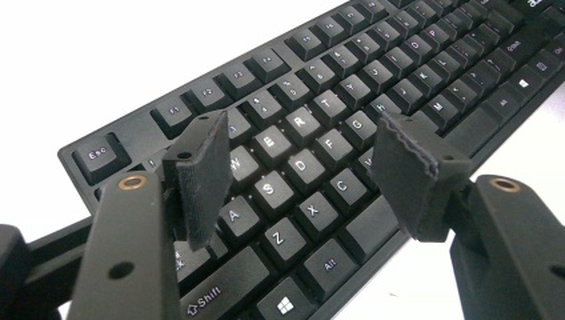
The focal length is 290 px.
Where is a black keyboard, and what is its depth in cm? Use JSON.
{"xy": [452, 63], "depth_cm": 17.1}
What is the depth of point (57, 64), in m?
0.16
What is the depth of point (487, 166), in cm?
16.7
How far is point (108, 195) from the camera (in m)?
0.07
